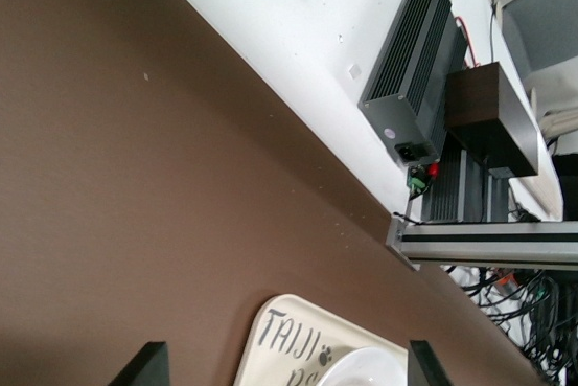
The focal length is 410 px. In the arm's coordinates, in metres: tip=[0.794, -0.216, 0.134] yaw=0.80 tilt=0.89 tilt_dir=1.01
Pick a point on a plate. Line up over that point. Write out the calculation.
Plate: at (368, 375)
Spot straight below the gripper: (128, 308)
Error right in the image ≈ 0.243 m
Error up in the image ≈ -0.105 m
Image right, in the arm's axes = (cos(yaw), sin(yaw)) = (cos(0.80), sin(0.80)) = (0.697, 0.717)
Image up, in the arm's axes = (-sin(yaw), cos(yaw)) = (-0.717, 0.697)
Move = error right * image right + error up * image up = 0.243 * (0.697, 0.717) + (-0.105) * (-0.717, 0.697) = (0.245, 0.101) m
Goal = tip + move = (0.794, -0.216) + (0.245, 0.101) = (1.039, -0.115) m
Length of the move = sqrt(0.245^2 + 0.101^2) = 0.265 m
Lined up already (within 0.02 m)? 0.265 >= 0.02, so no
